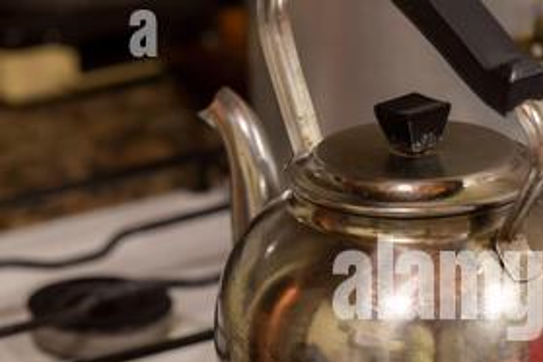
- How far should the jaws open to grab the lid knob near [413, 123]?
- 0.028 meters
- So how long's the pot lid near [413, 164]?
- 0.097 meters
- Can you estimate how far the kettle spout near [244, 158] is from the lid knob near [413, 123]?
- 0.120 meters
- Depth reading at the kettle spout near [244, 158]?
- 1.238 meters
